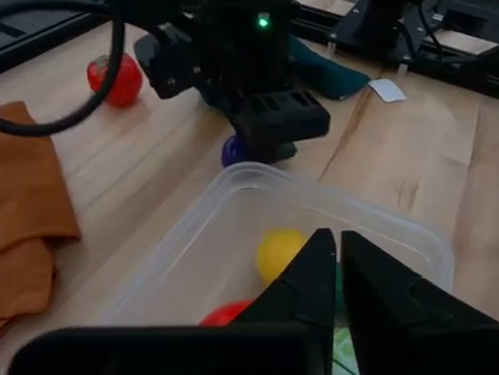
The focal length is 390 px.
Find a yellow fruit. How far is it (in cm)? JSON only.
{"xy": [283, 242], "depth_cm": 27.3}
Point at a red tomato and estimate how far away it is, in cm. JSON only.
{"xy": [128, 83], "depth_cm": 40.8}
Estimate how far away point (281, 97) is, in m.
0.267
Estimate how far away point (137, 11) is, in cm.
22.2
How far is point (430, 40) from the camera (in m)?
0.581
